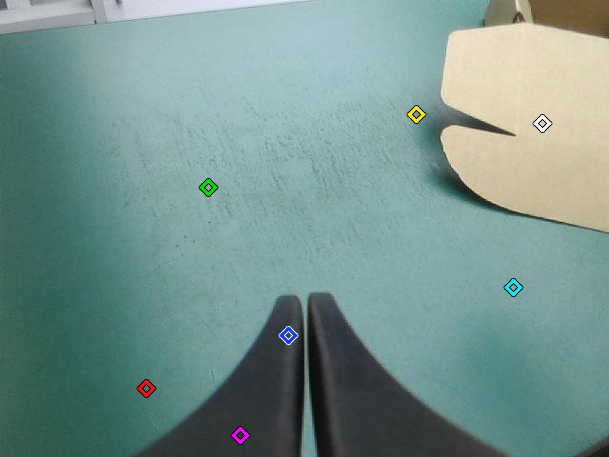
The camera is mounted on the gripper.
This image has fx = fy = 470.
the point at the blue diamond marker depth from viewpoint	0.094 m
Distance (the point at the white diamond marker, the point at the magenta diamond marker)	0.633 m
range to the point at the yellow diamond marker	0.661 m
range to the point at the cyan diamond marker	0.491 m
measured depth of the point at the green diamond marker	0.540 m
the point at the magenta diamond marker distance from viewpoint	0.063 m
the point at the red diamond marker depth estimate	0.393 m
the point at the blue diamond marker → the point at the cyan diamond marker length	0.460 m
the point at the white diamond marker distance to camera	0.598 m
